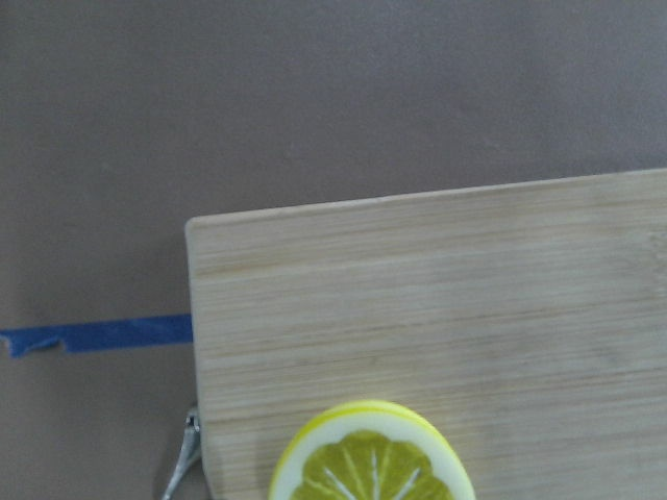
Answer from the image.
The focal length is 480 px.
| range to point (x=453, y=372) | 15 centimeters. |
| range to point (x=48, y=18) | 18 centimeters. |
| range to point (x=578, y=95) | 18 centimeters. |
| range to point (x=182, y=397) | 17 centimeters. |
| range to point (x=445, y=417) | 15 centimeters. |
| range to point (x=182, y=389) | 17 centimeters. |
